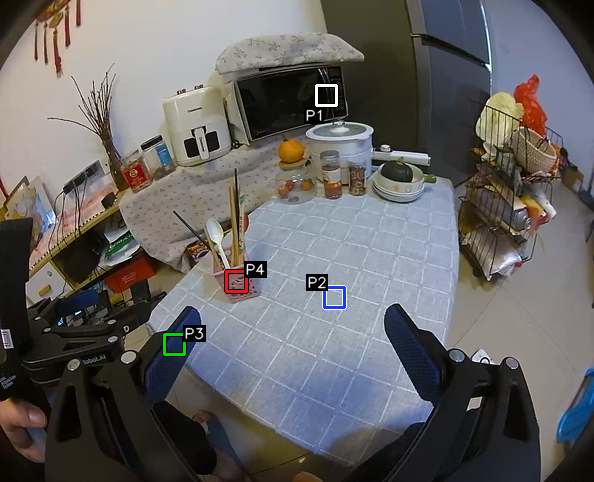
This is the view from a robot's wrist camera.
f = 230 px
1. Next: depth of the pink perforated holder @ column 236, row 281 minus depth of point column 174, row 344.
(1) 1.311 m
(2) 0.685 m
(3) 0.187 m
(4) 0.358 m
4
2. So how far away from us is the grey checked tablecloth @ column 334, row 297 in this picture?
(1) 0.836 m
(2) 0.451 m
2
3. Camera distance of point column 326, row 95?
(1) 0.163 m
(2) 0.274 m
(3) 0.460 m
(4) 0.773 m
4
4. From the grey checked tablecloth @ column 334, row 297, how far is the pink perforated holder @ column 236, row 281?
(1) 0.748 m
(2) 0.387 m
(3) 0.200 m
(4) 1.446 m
3
